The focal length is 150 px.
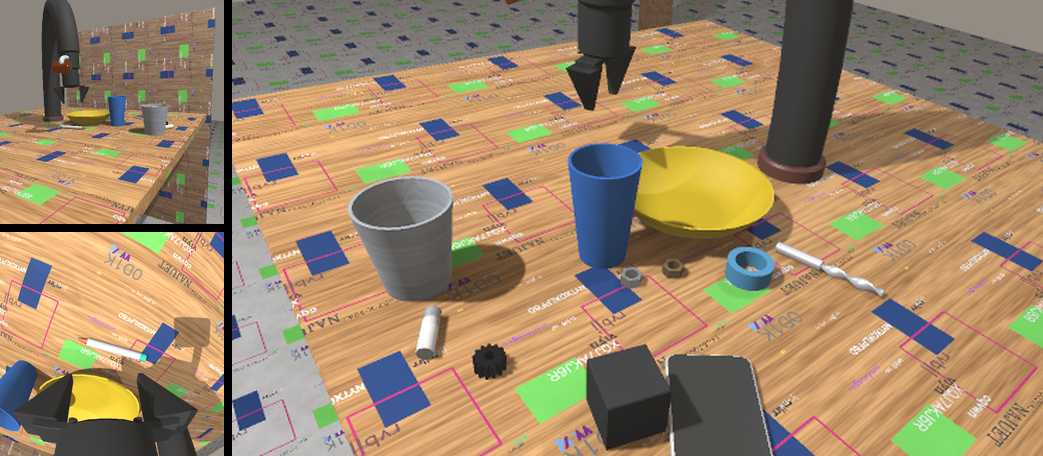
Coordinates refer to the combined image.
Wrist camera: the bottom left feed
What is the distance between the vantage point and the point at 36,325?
0.697 ft

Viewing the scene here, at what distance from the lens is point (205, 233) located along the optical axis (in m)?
0.148

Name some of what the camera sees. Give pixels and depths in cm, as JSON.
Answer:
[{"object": "marker", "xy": [113, 349], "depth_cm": 22.2}, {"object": "bowl", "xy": [98, 397], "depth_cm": 28.5}, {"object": "cup", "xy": [9, 395], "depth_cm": 17.0}]

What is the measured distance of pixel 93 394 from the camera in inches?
10.98

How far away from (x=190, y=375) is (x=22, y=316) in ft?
1.022

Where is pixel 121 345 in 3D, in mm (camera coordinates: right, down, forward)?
(14, 3, 232)

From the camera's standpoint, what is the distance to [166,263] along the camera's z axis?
0.173m

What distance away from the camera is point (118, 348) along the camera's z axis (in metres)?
0.224

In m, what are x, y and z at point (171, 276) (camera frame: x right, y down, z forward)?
(0.080, -0.089, 0.182)

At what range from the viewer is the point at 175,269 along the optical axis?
177 millimetres

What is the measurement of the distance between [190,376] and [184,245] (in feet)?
0.754

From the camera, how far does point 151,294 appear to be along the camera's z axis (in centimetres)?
19.4

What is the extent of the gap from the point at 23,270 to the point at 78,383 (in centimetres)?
20.4

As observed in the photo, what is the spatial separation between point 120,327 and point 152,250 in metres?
0.115

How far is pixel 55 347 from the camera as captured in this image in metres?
0.231
